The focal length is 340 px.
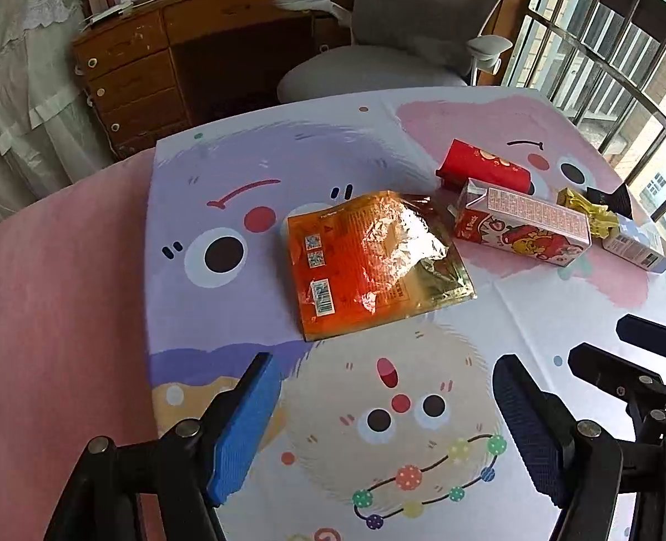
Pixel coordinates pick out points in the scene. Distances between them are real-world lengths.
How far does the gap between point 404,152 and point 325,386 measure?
11.76 inches

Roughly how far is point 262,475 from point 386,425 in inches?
4.35

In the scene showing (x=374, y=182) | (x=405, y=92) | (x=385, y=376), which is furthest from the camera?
(x=405, y=92)

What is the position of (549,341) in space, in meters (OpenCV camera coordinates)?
(0.208, 0.070, 0.280)

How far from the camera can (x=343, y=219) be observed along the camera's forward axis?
1.072 ft

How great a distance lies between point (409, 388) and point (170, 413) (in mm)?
213

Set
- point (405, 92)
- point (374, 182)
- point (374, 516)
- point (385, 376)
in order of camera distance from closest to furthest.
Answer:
point (374, 516)
point (385, 376)
point (374, 182)
point (405, 92)

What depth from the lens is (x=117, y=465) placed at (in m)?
0.070

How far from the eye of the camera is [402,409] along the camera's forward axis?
10.24 inches

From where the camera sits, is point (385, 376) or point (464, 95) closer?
point (385, 376)

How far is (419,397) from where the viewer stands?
265mm

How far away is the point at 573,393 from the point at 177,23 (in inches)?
54.38

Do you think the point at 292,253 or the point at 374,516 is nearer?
the point at 374,516

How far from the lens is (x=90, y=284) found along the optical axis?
49.8 centimetres

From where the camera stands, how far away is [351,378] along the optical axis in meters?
0.275

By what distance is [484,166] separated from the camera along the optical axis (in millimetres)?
318

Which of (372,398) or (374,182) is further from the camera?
(374,182)

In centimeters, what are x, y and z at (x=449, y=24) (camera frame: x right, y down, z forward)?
(31.5, -73.6, 77.8)

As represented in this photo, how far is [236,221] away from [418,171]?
22.2cm

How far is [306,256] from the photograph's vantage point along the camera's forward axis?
0.322 metres

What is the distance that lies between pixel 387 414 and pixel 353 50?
111.6 cm

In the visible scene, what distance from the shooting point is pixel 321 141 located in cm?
42.6

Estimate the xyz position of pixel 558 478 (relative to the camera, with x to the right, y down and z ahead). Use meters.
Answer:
(0.051, 0.050, 0.057)
